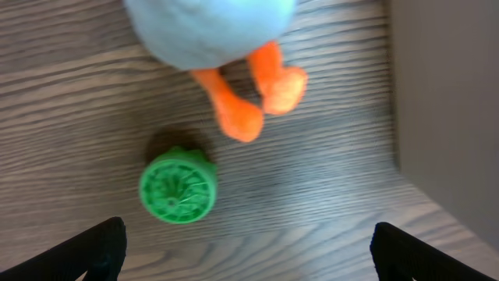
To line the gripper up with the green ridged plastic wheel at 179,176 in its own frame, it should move 45mm to the left and 20mm down.
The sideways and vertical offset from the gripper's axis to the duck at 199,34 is 19mm to the left and 66mm up.
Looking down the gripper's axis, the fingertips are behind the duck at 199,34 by 36mm.
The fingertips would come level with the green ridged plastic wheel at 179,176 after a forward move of 67mm.
